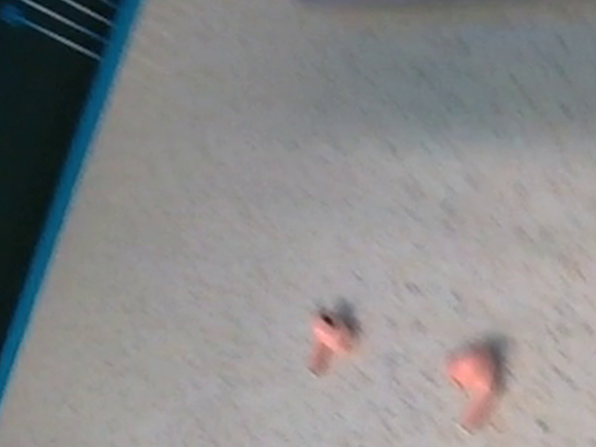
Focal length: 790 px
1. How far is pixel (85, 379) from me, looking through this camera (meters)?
0.577m
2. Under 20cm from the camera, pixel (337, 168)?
nope
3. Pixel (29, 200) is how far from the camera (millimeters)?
774mm
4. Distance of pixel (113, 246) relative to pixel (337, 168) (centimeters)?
25.8cm
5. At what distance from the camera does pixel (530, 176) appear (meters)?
0.321m
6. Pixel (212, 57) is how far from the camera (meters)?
0.586m
